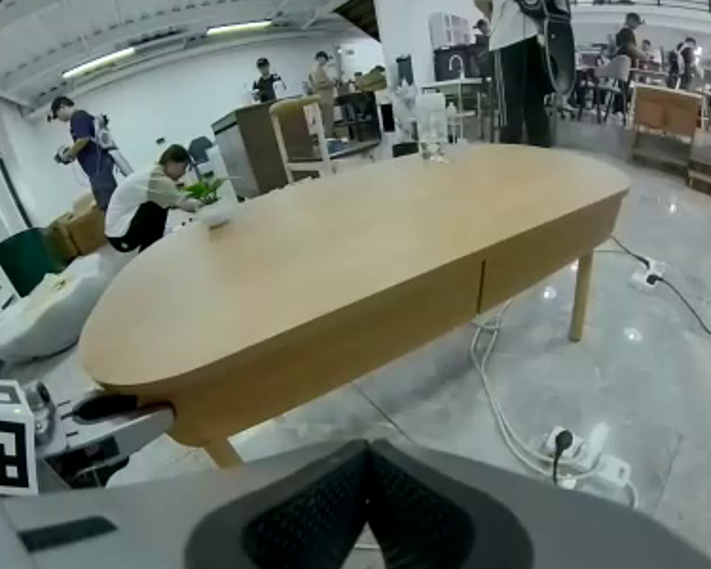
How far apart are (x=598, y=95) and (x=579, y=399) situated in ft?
11.968

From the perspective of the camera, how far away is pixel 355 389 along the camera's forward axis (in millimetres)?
683

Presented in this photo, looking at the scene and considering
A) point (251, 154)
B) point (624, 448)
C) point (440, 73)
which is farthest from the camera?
point (440, 73)

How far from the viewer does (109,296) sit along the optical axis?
0.358 m

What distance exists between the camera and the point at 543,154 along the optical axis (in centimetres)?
56.4

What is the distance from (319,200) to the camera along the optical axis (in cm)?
49.6

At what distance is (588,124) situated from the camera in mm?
2339

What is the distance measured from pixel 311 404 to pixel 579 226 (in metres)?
0.668

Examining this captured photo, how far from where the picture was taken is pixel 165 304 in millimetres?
296

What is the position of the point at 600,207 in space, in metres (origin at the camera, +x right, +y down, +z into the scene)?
(0.351, -0.117, 0.328)

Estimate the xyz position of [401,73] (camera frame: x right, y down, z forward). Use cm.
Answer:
(63.9, -321.2, 378.8)

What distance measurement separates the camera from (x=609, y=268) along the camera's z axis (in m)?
0.846

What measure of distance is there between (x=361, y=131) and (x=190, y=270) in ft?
16.530

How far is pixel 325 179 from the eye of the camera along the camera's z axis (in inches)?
24.84

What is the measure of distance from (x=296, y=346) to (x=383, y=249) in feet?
0.433

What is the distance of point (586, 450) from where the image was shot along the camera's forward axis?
381mm

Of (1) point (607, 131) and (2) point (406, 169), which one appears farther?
(1) point (607, 131)

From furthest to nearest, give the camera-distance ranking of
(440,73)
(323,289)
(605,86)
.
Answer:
(440,73), (605,86), (323,289)

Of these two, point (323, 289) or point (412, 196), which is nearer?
point (323, 289)

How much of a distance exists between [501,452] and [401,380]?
287 mm

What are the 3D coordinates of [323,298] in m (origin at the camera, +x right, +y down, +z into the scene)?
(-0.028, 0.012, 0.243)

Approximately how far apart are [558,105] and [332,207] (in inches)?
152.10

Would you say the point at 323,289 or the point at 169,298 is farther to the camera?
the point at 169,298
